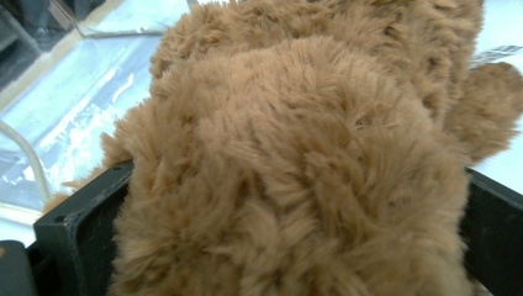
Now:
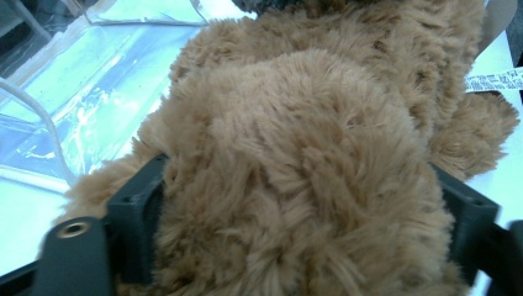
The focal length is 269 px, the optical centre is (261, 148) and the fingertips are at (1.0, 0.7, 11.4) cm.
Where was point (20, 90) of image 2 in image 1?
[3, 113]
